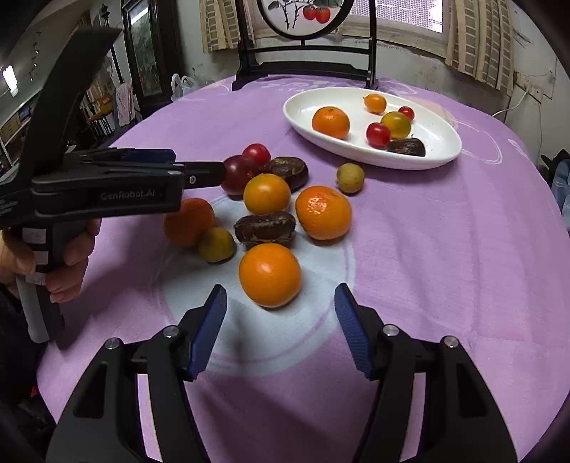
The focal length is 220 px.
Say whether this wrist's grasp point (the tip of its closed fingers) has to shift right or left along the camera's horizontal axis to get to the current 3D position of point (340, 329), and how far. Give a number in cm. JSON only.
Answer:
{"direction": "right", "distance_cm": 3.4}

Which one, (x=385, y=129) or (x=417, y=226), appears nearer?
(x=417, y=226)

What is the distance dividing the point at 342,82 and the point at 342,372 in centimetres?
56.2

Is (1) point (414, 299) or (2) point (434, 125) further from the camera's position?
(2) point (434, 125)

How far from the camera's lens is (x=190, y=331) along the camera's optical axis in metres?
0.076

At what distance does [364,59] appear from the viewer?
0.761m

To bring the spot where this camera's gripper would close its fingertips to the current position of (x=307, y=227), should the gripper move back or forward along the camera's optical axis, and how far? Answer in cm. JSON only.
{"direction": "forward", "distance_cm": 2.3}

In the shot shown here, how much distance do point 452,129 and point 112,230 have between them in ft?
1.543

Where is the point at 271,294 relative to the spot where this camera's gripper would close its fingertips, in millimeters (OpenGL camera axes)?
(-7, 1, 8)

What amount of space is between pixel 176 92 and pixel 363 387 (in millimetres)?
1427

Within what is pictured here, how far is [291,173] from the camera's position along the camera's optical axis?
0.190 m

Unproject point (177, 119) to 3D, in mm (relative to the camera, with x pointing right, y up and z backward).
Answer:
(-215, 231, -367)

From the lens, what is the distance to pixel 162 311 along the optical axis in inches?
5.40

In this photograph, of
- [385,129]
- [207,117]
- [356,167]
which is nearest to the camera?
[356,167]

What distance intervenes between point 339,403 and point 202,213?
0.159m

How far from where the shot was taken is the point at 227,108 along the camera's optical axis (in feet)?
1.194

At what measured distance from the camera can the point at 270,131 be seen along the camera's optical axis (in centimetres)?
28.3

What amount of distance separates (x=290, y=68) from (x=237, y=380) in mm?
617

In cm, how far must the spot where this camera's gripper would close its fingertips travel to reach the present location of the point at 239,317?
3.5

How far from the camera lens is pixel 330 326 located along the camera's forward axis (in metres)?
0.125

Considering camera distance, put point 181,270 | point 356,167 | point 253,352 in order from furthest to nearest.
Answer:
point 356,167 → point 181,270 → point 253,352

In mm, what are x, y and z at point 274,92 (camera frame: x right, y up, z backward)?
(-16, 299, -396)

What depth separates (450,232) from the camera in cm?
15.5

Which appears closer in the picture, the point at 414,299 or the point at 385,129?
the point at 414,299

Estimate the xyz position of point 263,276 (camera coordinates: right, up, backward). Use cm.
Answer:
(-1.0, -2.4, -12.0)

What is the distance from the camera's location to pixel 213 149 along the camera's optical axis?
0.270 meters

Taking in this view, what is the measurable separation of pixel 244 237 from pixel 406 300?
0.387ft
